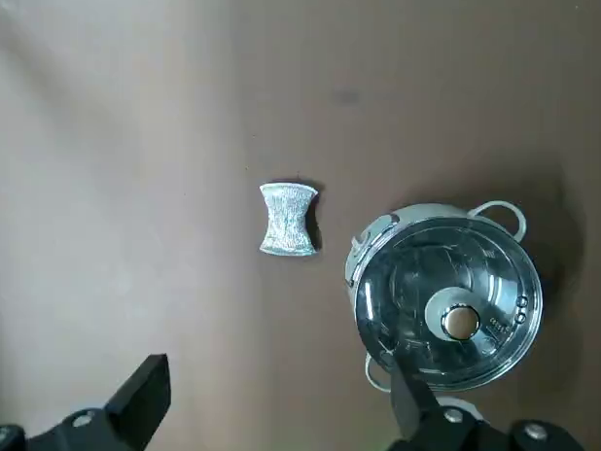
The spot at 266,439 lies at roughly 688 mm from the camera.
In the real scene, the spot at 163,80 and the spot at 428,242 are separated by 497 mm, point to point.
The real-world distance between the spot at 85,172 and the spot at 595,267 is approximately 856 mm.
From the viewpoint of this photo, the spot at 428,242 is 577 mm away.
